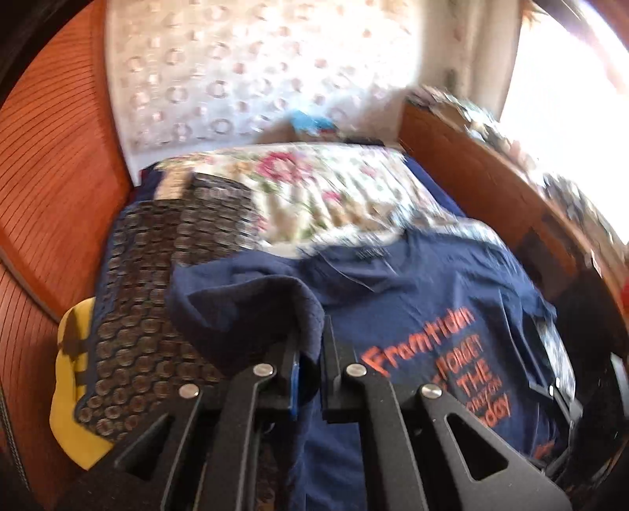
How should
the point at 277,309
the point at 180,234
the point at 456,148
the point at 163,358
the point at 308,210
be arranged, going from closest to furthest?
1. the point at 277,309
2. the point at 163,358
3. the point at 180,234
4. the point at 308,210
5. the point at 456,148

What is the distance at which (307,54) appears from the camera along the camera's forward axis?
51.53 inches

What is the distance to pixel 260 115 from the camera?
161.9 cm

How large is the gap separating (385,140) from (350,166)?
120.6 centimetres

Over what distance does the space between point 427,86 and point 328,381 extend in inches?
90.49

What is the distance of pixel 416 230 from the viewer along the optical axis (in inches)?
16.00

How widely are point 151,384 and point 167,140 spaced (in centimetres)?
201.6

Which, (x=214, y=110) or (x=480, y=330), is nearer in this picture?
(x=480, y=330)

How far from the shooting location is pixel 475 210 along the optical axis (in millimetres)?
1357

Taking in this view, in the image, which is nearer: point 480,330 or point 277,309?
point 277,309

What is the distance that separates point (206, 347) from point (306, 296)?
2.54 inches

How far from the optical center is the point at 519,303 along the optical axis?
1.042 ft

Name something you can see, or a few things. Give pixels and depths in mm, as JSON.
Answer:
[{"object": "dark patterned cloth", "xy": [157, 283], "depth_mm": 212}]

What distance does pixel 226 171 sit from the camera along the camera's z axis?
1001 mm

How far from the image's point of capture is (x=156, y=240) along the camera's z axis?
0.237 meters

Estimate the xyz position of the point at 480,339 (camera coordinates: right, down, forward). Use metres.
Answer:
(0.248, 0.116, 0.282)

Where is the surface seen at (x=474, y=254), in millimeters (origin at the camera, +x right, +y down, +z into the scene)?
(314, -12, 396)

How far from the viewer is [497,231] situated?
3.967ft
